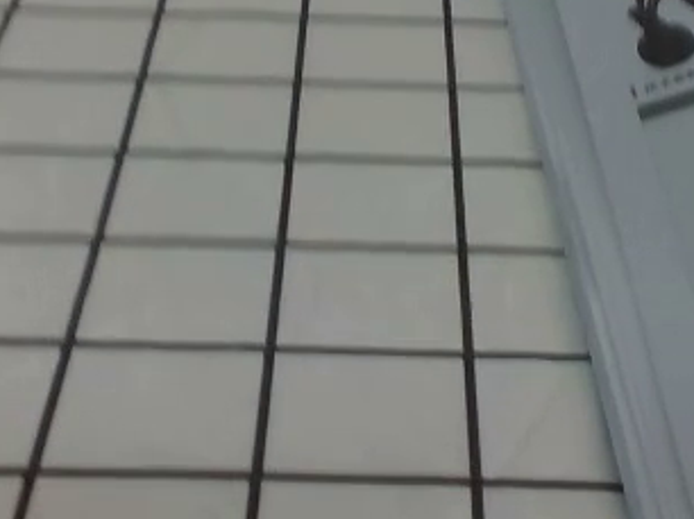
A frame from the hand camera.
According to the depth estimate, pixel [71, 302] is 0.370 meters from the camera.
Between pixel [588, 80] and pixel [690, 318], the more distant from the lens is pixel [588, 80].
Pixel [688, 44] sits 0.425 meters from the camera.
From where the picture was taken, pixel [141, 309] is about 0.368 meters away.
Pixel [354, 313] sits 0.366 meters from the camera.
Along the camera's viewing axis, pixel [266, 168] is 0.415 meters out.
